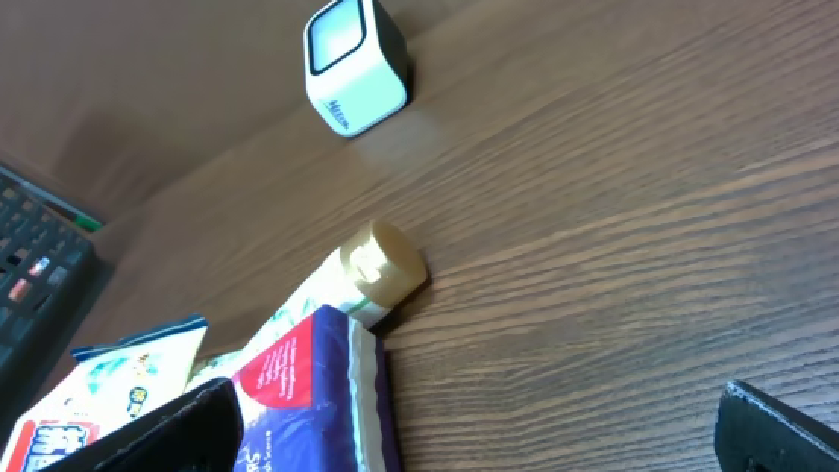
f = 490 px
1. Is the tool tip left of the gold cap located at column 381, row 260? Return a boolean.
false
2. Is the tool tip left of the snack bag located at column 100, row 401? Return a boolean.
false
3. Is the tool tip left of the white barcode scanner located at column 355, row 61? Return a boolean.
false
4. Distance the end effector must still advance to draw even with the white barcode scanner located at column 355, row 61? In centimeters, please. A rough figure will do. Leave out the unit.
40
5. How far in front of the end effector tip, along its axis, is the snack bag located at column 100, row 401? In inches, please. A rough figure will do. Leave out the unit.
6
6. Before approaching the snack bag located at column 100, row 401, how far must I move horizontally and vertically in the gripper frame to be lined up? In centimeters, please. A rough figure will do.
24 left and 16 down
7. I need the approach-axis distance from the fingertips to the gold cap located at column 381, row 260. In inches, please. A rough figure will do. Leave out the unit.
7
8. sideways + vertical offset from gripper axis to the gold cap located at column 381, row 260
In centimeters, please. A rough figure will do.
5 left and 6 down
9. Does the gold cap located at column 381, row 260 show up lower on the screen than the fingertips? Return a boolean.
false
